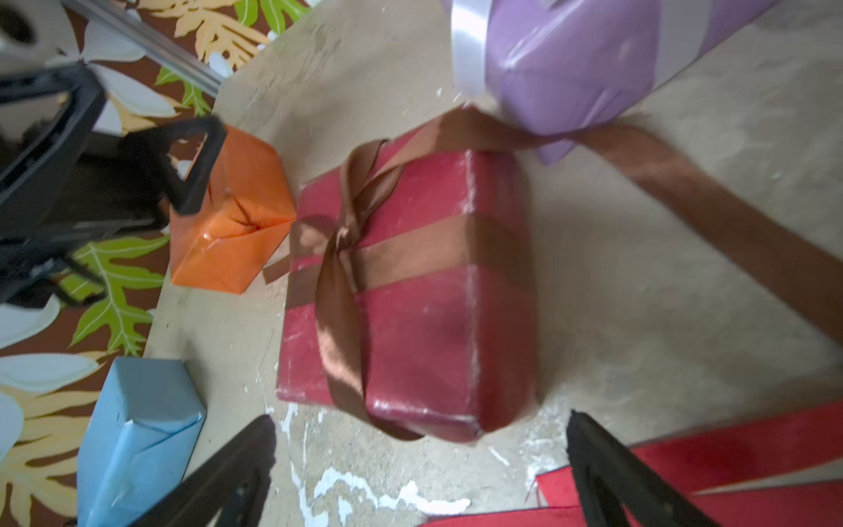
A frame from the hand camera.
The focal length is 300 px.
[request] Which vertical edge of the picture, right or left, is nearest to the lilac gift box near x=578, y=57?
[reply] right
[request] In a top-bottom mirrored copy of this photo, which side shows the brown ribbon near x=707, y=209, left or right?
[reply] right
